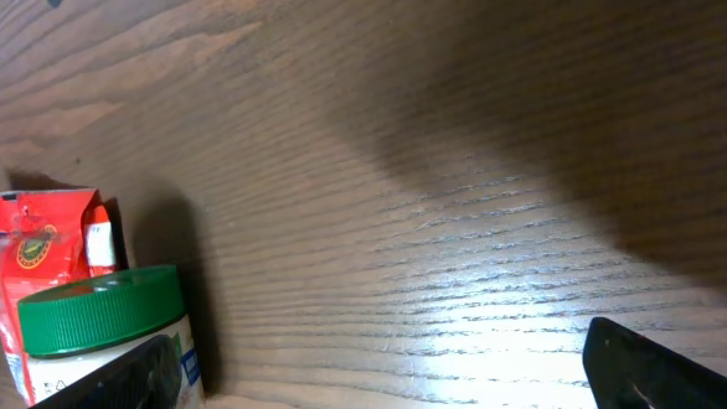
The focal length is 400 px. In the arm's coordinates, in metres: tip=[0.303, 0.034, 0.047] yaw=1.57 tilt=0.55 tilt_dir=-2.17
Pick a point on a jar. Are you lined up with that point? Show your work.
Jar: at (92, 317)
Going straight down, the gripper lands at: (446, 290)
Gap right in the image: about -0.135 m
Gap up in the image: about -0.018 m
Image right, in the arm's axes = (cos(yaw), sin(yaw)) = (cos(1.57), sin(1.57)) = (0.001, 1.000)
Image up, in the arm's axes = (-sin(yaw), cos(yaw)) = (-1.000, 0.001)
Move = gap right * image right + gap up * image up = -0.135 * (0.001, 1.000) + (-0.018) * (-1.000, 0.001) = (0.018, -0.135) m
New position = tip + move = (0.303, 0.034) + (0.018, -0.135) = (0.321, -0.101) m
Length of the move = sqrt(0.018^2 + (-0.135)^2) = 0.136 m
Lined up (within 0.02 m)? 0.136 >= 0.02, so no
